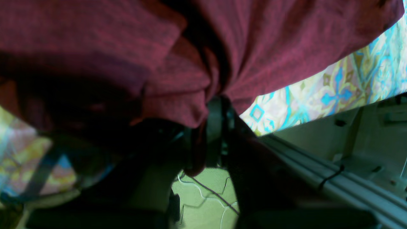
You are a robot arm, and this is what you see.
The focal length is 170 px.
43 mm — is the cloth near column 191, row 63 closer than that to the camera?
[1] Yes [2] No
2
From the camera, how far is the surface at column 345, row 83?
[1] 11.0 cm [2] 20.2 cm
2
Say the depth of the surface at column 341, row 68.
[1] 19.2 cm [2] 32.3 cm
1
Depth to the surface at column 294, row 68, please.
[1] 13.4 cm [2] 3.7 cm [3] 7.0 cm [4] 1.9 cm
1
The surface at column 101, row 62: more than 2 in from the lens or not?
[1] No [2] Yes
2
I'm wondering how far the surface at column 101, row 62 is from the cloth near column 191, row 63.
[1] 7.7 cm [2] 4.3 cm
2
